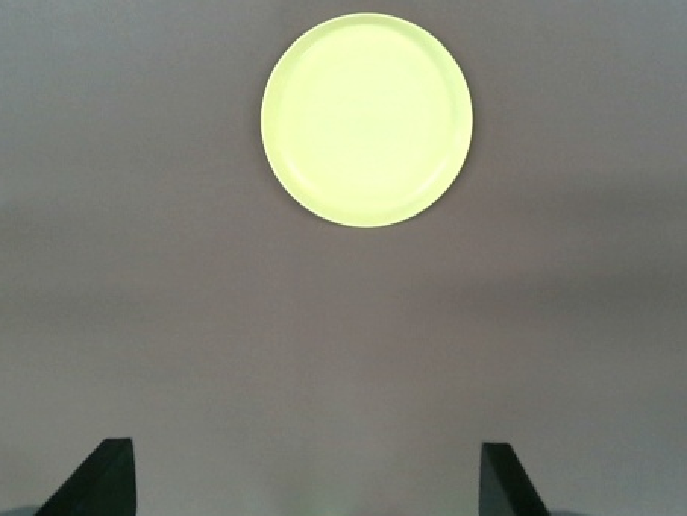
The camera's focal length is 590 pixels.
**Question:** How far into the scene is the spot at (387, 339), counting from the camera? Tell me briefly.
**Answer:** 0.585 m or so.

**Question:** How far does the camera sit from the spot at (382, 278)? Tell me briefly.
**Answer:** Somewhere near 0.566 m.

**Question:** From where the camera sits, does the spot at (185, 222) lie nearer than the spot at (520, 486)?
**Answer:** no

**Question:** Guess how far the spot at (445, 22) is from the lens. Answer in a sentence.
**Answer:** I'd estimate 0.494 m.

